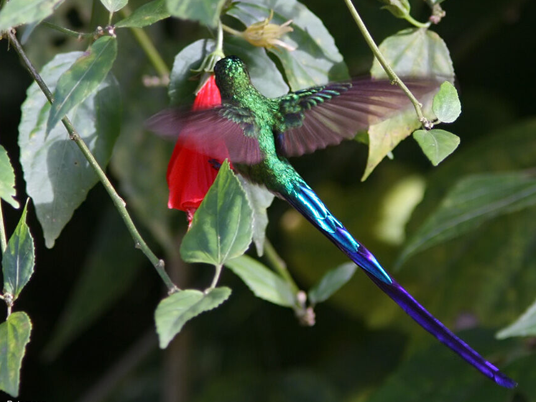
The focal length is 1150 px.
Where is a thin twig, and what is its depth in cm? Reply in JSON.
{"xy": [97, 170], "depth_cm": 35.8}
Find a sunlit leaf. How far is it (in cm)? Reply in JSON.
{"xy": [61, 152], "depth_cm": 40.2}
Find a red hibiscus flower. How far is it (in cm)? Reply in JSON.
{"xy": [193, 162], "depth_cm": 41.4}
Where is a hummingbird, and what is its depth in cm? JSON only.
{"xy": [298, 135], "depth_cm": 41.9}
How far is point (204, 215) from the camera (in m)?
0.348
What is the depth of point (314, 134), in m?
0.411
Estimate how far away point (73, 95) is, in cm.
34.0
